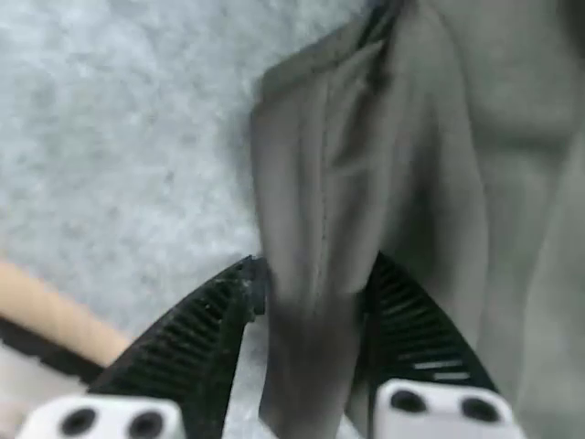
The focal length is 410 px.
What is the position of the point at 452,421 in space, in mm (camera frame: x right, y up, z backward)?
(28, -36, -72)

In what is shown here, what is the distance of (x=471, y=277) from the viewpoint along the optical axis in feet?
0.383

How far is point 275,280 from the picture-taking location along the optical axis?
12.2 cm

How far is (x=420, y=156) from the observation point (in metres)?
0.107

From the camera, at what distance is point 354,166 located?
0.105 metres

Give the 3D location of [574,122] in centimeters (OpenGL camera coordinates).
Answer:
(7.1, 2.3, -10.3)

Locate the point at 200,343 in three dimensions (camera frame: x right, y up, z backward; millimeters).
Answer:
(-20, -30, -96)

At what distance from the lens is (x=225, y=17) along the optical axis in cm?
9.6

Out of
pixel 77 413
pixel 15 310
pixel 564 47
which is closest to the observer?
pixel 77 413

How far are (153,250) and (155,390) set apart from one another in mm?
53

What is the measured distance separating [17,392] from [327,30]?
146 mm

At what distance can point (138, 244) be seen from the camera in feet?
0.412

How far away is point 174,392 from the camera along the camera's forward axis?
0.082m

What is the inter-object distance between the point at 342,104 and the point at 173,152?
46mm

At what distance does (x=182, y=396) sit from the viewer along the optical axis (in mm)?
82

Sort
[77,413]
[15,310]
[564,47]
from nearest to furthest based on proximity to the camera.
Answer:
[77,413]
[564,47]
[15,310]

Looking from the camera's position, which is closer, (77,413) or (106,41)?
(77,413)

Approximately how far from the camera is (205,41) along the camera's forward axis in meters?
0.099

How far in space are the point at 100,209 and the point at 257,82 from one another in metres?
0.059

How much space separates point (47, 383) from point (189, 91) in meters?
0.113

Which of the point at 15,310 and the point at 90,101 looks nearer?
the point at 90,101
